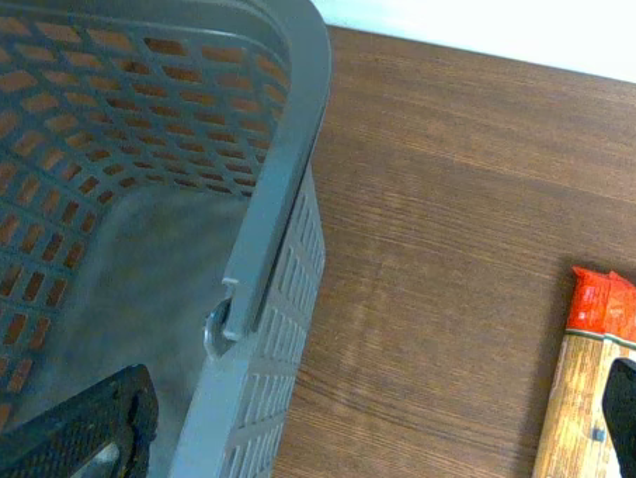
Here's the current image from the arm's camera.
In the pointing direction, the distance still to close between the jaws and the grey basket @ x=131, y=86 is 10 inches.
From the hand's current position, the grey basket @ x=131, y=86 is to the left.
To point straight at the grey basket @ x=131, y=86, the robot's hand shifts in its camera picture up.
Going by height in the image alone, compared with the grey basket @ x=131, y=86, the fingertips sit lower.
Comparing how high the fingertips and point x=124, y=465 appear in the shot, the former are higher.
